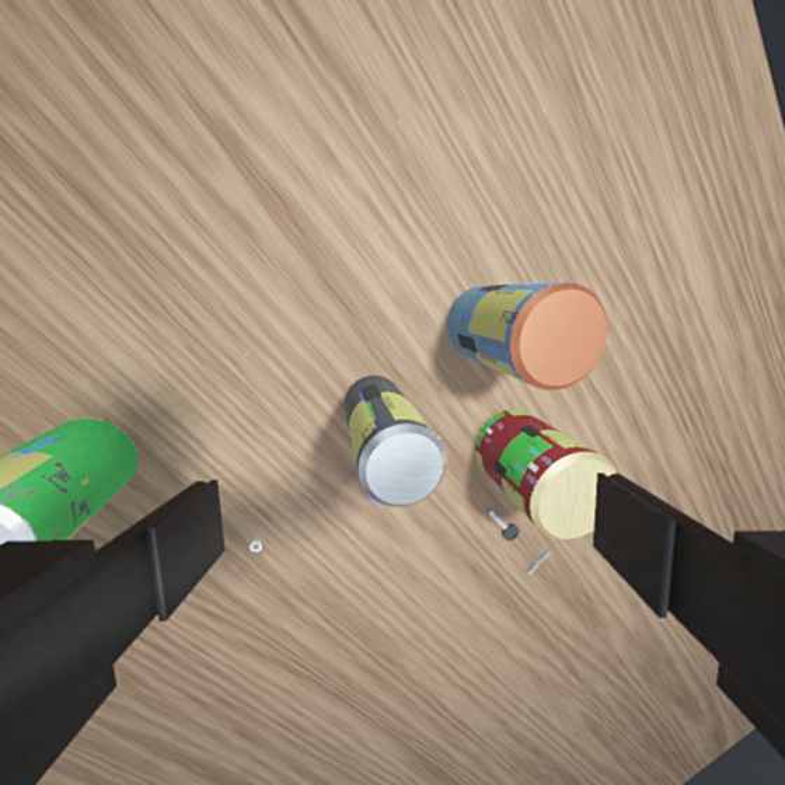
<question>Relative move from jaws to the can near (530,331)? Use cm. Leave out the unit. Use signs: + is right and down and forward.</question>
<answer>(+7.5, -5.3, +12.1)</answer>
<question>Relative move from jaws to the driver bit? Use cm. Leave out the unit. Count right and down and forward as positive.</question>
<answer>(+16.4, +20.5, +29.7)</answer>
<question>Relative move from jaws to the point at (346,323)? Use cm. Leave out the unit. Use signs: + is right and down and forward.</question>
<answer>(-4.8, -6.2, +21.9)</answer>
